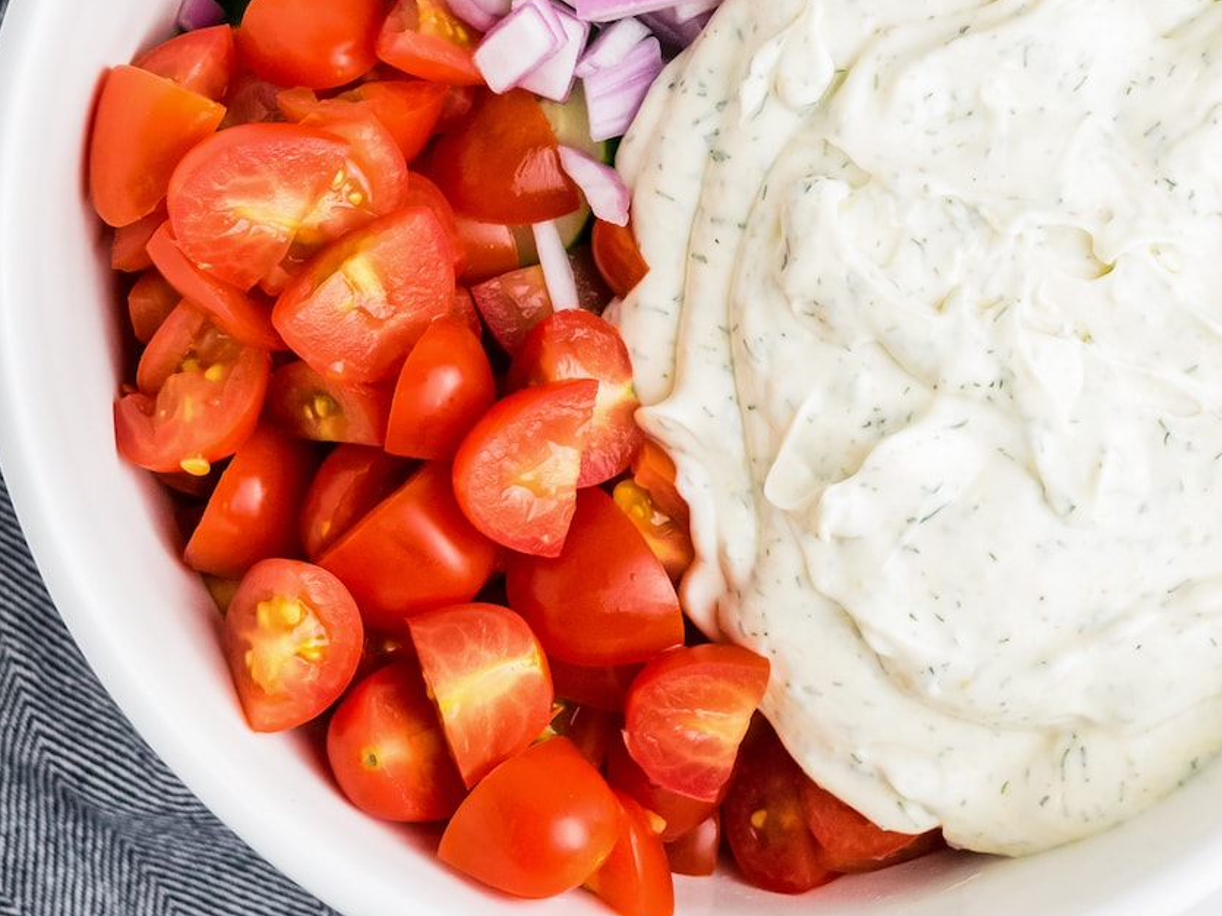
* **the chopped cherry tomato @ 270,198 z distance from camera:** 0.501 m
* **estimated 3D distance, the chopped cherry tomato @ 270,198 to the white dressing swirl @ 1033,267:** 0.115 m
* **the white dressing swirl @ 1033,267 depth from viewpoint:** 0.493 m
